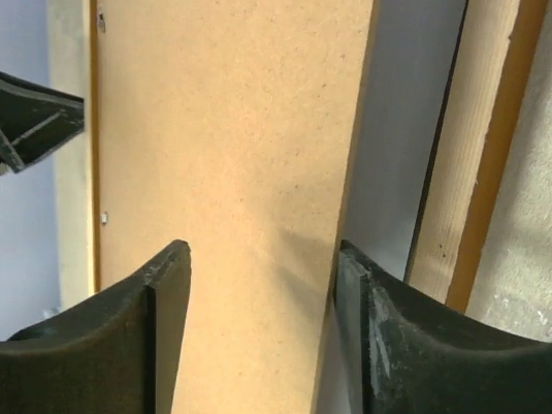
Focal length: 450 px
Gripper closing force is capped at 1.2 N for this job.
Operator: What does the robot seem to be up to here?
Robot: It looks to be gripping or moving a flat panel by its edge.
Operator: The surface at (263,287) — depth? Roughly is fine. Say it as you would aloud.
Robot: one hundred eighty millimetres
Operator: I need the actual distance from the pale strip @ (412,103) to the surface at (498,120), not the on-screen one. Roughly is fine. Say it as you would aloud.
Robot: thirty-five millimetres
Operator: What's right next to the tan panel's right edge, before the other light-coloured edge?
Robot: A grey gap
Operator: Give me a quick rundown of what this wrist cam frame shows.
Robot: A close-up of a flat tan wood-like panel between two dark gripper fingers, with a grey gap and another light-coloured edge to the right and a black object at the upper left.
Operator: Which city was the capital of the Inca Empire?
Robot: Cusco was the capital of the Inca Empire.
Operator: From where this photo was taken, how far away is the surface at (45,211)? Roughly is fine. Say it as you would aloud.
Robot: five hundred eighty-eight millimetres
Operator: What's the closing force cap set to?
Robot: The closing force is capped at 1.2 N.
